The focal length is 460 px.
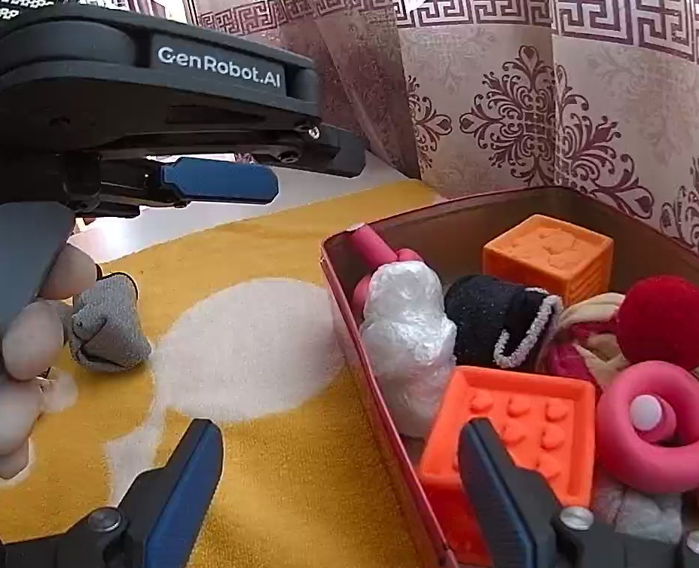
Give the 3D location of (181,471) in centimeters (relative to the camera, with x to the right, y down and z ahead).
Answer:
(-3.7, 4.1, 9.0)

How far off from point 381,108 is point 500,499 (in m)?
0.508

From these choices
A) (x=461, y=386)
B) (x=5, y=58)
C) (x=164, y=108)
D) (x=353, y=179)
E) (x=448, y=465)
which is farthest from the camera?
(x=353, y=179)

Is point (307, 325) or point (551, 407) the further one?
point (307, 325)

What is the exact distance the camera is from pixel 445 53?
374 millimetres

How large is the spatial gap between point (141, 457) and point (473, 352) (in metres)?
0.180

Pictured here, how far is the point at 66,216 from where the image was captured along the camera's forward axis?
0.108 meters

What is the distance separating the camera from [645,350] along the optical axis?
0.143 meters

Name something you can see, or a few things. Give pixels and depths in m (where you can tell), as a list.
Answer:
- crumpled clear plastic bag (409, 337)
- red pompom (665, 322): 0.137 m
- red tin box (431, 539): 0.110 m
- pink ring (665, 435)
- black pouch (492, 322): 0.193 m

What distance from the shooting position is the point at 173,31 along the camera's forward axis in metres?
0.086

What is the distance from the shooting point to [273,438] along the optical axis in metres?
0.219

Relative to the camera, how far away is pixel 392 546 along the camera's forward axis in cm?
15.9

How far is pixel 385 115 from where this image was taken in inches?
20.77

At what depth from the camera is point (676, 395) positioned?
12.7 cm

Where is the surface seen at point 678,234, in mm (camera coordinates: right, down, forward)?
(181, -30, 207)

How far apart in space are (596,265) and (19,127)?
9.46 inches

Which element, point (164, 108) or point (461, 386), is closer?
point (164, 108)
